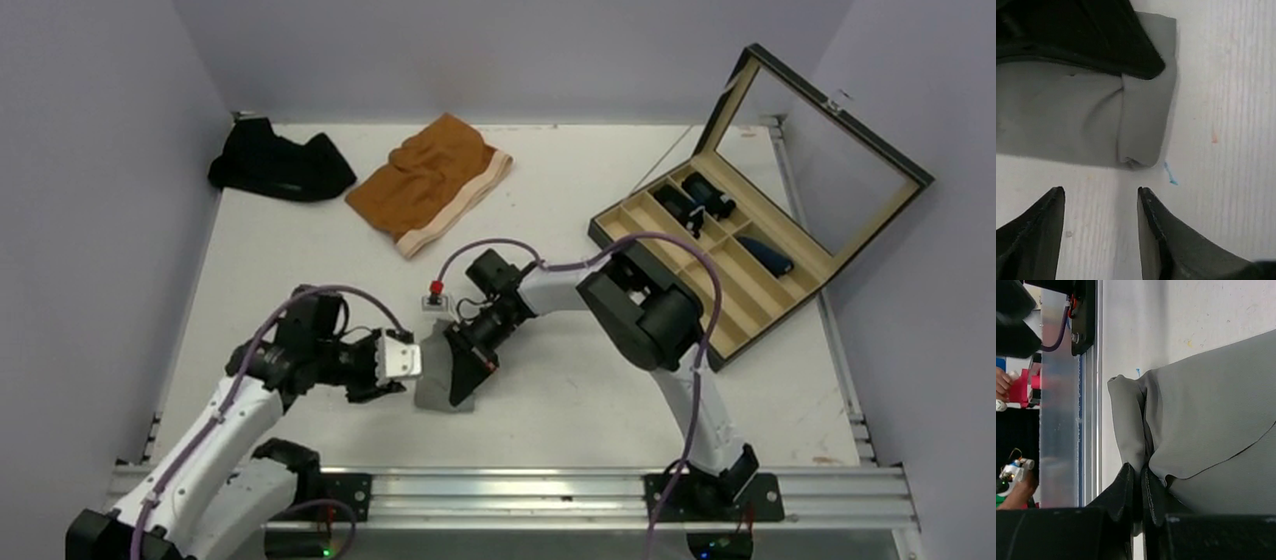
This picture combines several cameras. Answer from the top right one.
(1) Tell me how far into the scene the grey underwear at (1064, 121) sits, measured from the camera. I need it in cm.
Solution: roughly 22.3 centimeters
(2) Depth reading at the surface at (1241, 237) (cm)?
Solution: roughly 21.3 centimeters
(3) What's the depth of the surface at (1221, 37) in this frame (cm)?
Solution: roughly 21.4 centimeters
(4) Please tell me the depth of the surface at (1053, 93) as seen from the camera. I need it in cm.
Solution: roughly 22.3 centimeters
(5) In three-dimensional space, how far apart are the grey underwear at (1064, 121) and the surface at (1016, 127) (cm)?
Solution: roughly 3.5 centimeters
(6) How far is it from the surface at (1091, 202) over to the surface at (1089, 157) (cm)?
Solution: roughly 3.0 centimeters
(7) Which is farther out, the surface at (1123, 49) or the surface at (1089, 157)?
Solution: the surface at (1089, 157)
